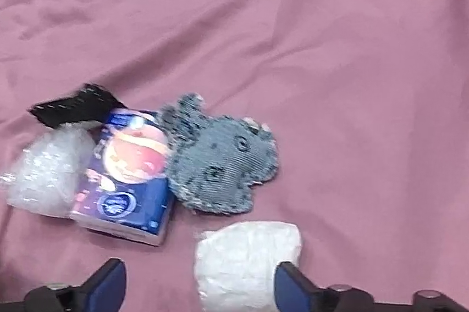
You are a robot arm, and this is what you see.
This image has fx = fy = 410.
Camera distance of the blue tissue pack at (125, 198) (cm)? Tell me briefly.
The depth of the blue tissue pack at (125, 198) is 21.9 centimetres.
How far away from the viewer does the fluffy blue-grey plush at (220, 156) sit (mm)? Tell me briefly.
From the viewpoint of this photo, the fluffy blue-grey plush at (220, 156) is 220 millimetres away.
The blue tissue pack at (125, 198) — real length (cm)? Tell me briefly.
At its longest, the blue tissue pack at (125, 198) measures roughly 7.6 centimetres.
